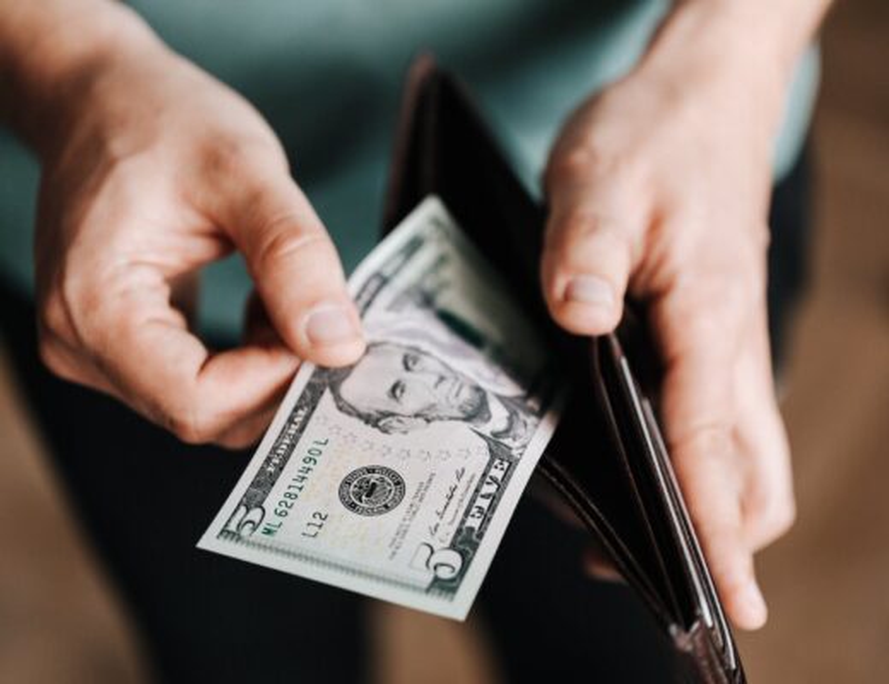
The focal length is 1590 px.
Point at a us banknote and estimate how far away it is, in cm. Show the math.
Pixel: (404, 433)
Edge pixels: (329, 583), (489, 265)
Span in the image = √((489 - 329)² + (583 - 265)²) = 356 px
Actual span ≈ 9.0 cm
Depth = focal length × actual span / span in the image = 1590 × 9.0 / 356 = 40.2 cm
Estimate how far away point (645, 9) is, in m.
0.506
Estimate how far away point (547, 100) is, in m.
0.505
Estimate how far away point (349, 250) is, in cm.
51.1
